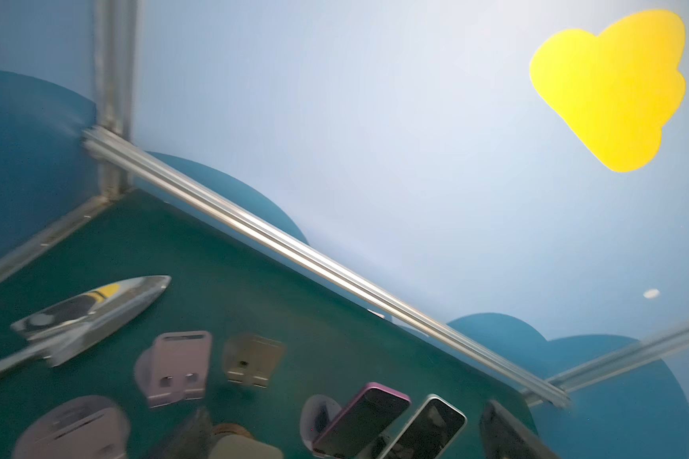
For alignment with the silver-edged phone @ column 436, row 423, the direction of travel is right.
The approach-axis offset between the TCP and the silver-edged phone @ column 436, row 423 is 17.4 centimeters.
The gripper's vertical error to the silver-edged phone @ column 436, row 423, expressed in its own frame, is 25.8 centimeters down.
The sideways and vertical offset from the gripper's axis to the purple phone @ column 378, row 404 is 4.4 centimeters right and 20.5 centimeters down.
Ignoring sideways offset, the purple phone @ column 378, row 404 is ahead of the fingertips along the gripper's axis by 16.1 centimeters.
